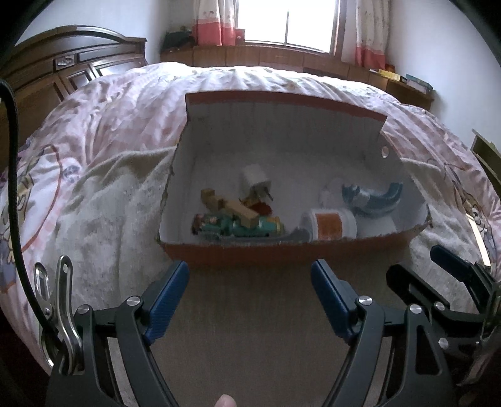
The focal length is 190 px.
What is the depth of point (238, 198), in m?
0.211
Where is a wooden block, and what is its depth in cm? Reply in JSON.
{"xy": [249, 218], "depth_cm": 15.6}
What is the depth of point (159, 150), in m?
0.256
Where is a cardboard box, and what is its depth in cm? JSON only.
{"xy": [307, 141], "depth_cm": 25.3}
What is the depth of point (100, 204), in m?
0.189
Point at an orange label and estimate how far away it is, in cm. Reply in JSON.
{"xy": [329, 224], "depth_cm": 14.9}
